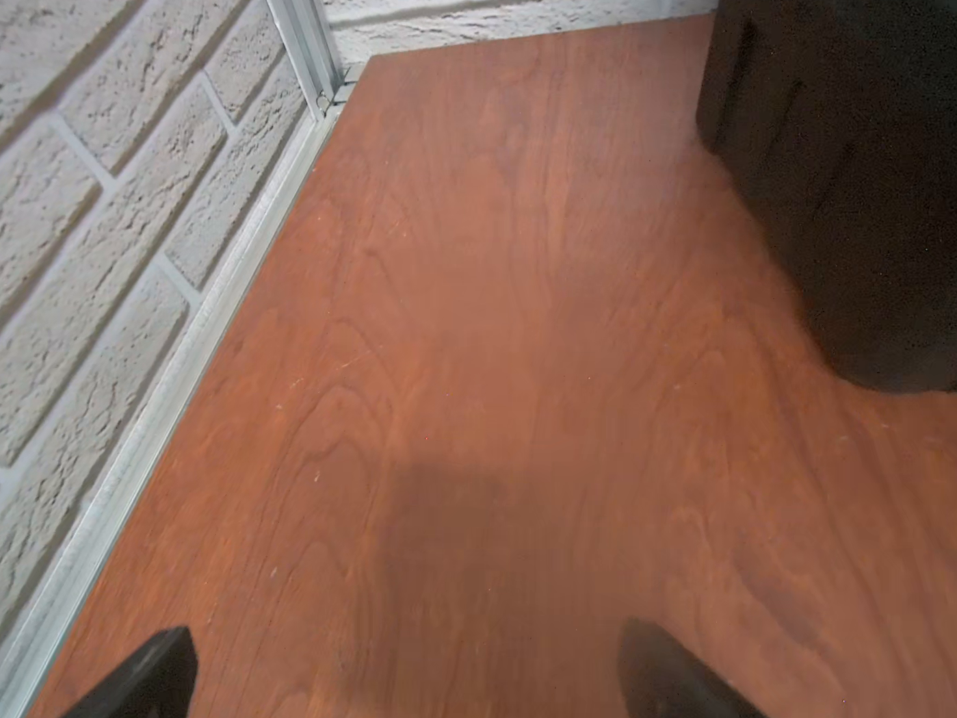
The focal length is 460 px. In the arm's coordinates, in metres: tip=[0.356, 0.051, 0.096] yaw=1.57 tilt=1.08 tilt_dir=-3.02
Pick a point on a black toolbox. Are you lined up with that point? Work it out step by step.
Black toolbox: at (900, 170)
Spot straight below the gripper: (467, 671)
Error right in the picture ~ 0.148 m
Error up in the picture ~ 0.112 m
Picture right, in the arm's axes = (cos(yaw), sin(yaw)) = (cos(1.57), sin(1.57)) = (0.001, 1.000)
Picture up, in the arm's axes = (-sin(yaw), cos(yaw)) = (-1.000, 0.001)
Move = error right * picture right + error up * picture up = 0.148 * (0.001, 1.000) + 0.112 * (-1.000, 0.001) = (-0.112, 0.148) m
Target = tip + move = (0.356, 0.051) + (-0.112, 0.148) = (0.244, 0.199) m
Distance to move = sqrt((-0.112)**2 + 0.148**2) = 0.186 m
Lined up (within 0.02 m)? 0.186 >= 0.02, so no
